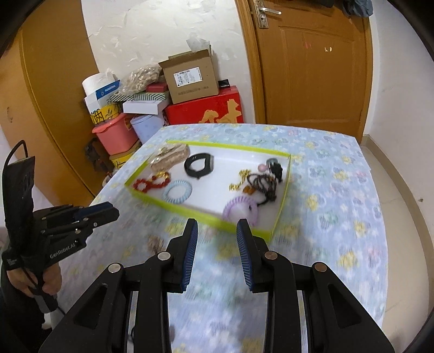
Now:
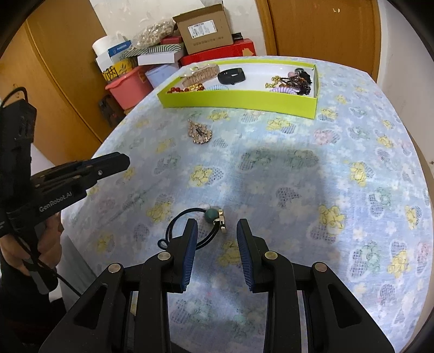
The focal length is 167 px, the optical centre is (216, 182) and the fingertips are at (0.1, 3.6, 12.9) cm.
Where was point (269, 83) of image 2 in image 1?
[233, 183]
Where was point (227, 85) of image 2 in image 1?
[191, 181]
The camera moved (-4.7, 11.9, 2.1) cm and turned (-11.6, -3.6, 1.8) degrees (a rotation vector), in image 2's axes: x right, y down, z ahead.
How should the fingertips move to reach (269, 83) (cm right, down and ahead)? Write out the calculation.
In image 1: (233, 183)
Lens distortion: too large to triangulate
Depth: about 25.3 cm
Right of the camera: about 9.6 cm
Down from the camera: about -17.8 cm
Offset = (right, down, depth) - fingertips = (9.6, -17.8, 25.3) - (0.1, 3.6, 12.9) = (9.5, -21.4, 12.4) cm
Between the fingers? no
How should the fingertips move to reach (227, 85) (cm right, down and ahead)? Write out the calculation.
In image 1: (191, 181)
Lens distortion: too large to triangulate
Depth: about 28.1 cm
Right of the camera: about 2.1 cm
Down from the camera: about -18.4 cm
Offset = (right, down, depth) - fingertips = (2.1, -18.4, 28.1) - (0.1, 3.6, 12.9) = (2.0, -22.0, 15.2) cm
Between the fingers? no
